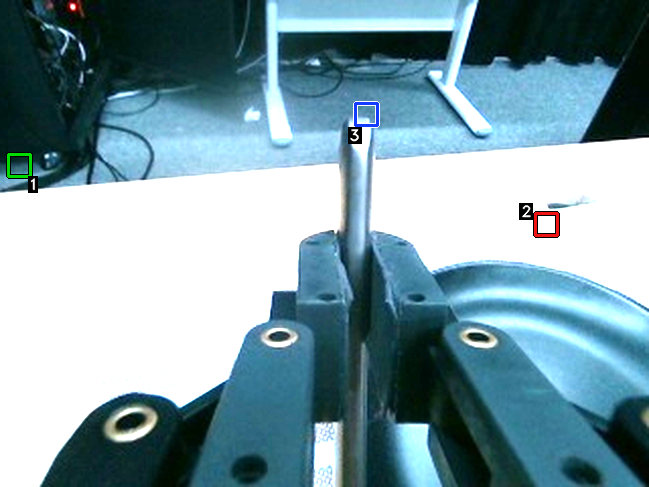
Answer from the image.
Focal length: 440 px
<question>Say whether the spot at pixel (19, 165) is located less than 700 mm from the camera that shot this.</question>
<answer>No</answer>
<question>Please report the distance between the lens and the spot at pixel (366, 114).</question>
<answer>About 1676 mm from the camera.</answer>
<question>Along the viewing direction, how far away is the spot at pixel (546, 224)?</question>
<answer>The spot at pixel (546, 224) sits about 352 mm away.</answer>
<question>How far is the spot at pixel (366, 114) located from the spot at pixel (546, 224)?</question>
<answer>1406 mm</answer>
